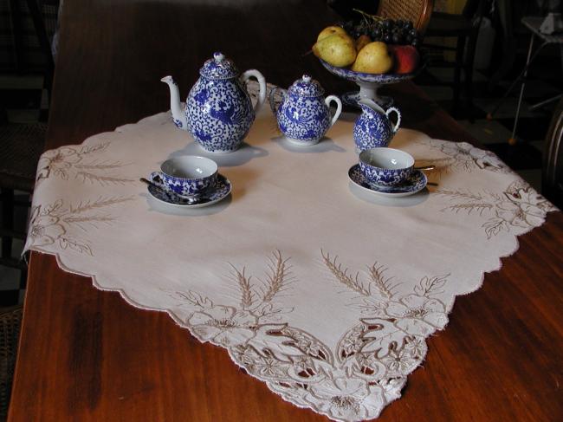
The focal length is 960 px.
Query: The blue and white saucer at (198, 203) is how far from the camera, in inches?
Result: Somewhere near 64.5 inches.
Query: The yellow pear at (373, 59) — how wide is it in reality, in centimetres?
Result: I'd estimate 6.3 centimetres.
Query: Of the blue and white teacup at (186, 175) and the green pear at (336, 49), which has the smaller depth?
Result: The closer one is the blue and white teacup.
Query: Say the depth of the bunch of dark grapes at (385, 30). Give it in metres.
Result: Depth: 2.051 metres.
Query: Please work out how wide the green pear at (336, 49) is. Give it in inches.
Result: It's about 2.6 inches across.
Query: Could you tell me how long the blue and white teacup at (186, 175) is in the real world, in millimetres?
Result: That's around 118 millimetres.
